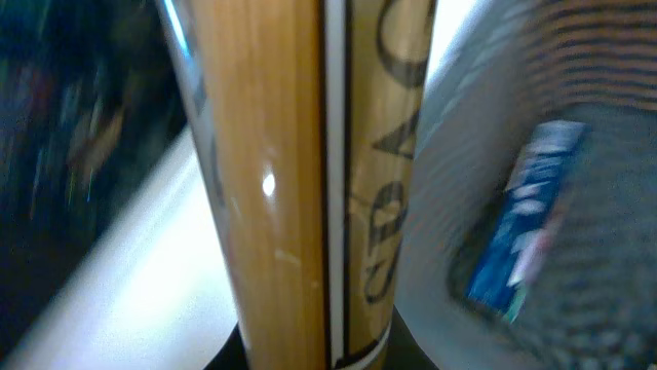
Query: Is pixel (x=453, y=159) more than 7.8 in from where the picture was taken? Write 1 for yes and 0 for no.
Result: 1
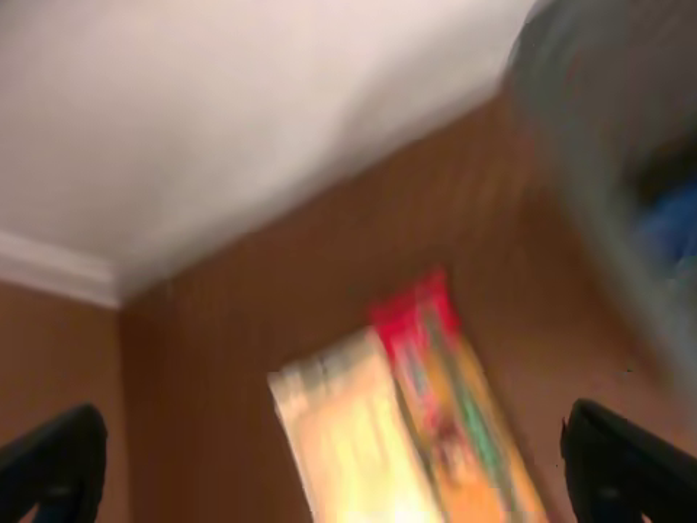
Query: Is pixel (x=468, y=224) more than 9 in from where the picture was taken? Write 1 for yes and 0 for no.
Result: 1
